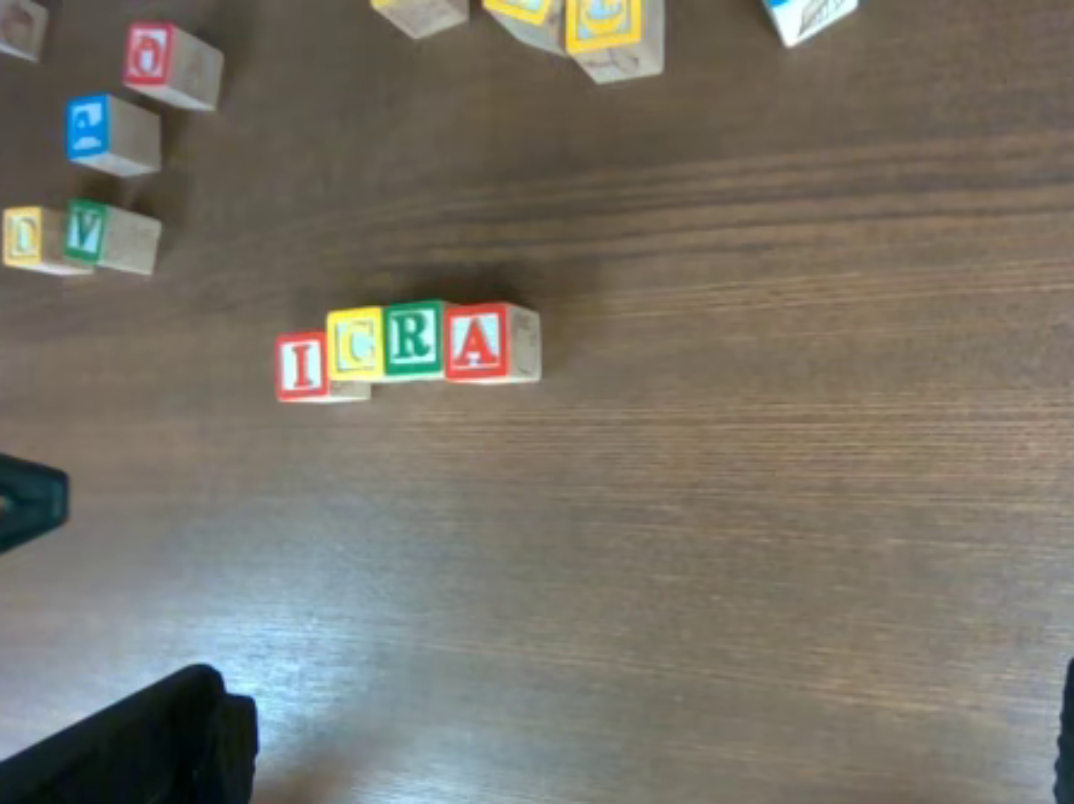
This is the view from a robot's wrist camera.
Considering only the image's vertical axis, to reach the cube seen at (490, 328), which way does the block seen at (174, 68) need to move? Down.
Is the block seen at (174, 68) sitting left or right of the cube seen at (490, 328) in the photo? Left.
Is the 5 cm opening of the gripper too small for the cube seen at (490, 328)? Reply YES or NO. NO.
